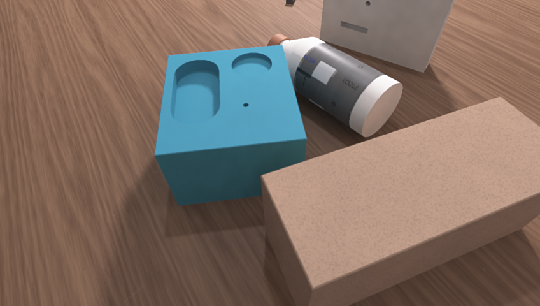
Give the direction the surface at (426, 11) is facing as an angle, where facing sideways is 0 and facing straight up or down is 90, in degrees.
0 deg
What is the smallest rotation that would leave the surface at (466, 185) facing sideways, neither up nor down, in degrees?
90 deg
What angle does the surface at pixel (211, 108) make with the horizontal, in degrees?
0 deg
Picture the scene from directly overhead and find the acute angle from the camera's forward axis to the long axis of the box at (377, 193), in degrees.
71 deg
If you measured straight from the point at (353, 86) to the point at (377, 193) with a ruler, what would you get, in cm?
13.2 cm
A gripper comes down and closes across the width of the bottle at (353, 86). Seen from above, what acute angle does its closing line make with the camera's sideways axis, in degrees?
39 deg
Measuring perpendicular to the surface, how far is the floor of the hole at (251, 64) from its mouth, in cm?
0.5 cm
